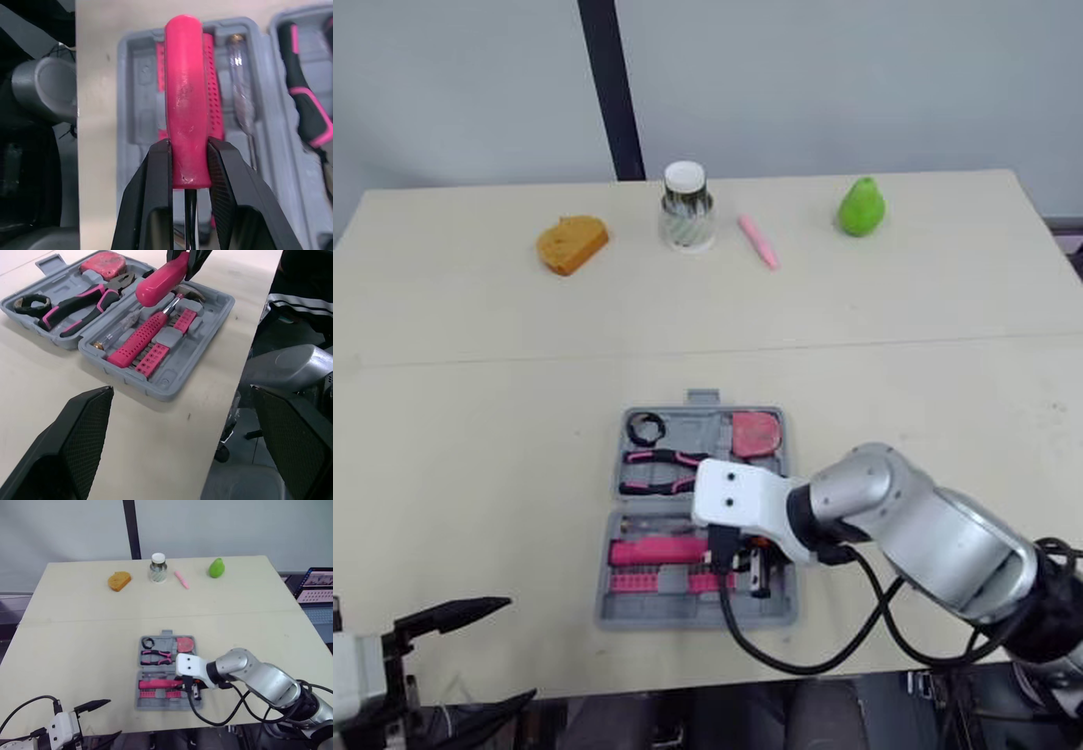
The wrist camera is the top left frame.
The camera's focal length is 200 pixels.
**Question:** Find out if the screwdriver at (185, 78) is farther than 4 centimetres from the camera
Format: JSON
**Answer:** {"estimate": true}

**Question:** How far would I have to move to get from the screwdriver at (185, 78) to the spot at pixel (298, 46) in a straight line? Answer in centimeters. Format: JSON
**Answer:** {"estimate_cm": 13.0}

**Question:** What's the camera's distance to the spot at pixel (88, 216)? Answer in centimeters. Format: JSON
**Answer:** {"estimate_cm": 16.9}

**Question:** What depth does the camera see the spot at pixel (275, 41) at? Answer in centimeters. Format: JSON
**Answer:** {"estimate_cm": 16.6}

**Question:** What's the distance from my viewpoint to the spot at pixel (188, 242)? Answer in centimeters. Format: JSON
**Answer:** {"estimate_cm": 9.0}

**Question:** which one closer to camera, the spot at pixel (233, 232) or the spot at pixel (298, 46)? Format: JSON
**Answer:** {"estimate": "spot at pixel (233, 232)"}

